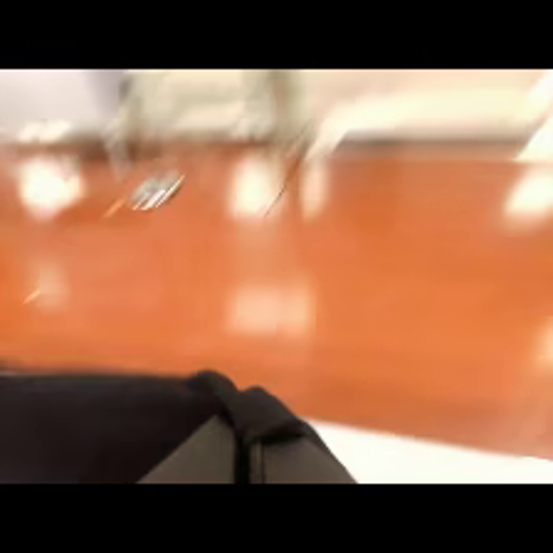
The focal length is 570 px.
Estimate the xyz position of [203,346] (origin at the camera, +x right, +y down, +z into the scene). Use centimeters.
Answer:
(-5.7, 6.2, 88.6)

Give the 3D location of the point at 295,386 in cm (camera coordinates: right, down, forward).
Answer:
(7.8, 11.3, 80.8)

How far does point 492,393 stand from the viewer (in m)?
0.736

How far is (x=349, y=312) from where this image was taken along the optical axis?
856 millimetres

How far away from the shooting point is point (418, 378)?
0.768 m

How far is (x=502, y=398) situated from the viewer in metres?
0.734

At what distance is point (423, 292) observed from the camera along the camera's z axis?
846mm

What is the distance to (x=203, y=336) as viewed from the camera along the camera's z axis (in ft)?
2.944

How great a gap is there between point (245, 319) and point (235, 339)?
39 mm

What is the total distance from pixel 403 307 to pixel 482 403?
17.6 centimetres

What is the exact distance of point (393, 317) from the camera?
32.73 inches

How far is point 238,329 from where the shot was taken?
888 mm

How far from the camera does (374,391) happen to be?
78.2 cm

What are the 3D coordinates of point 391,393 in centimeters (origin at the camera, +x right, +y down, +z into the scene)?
(20.7, 11.9, 77.5)
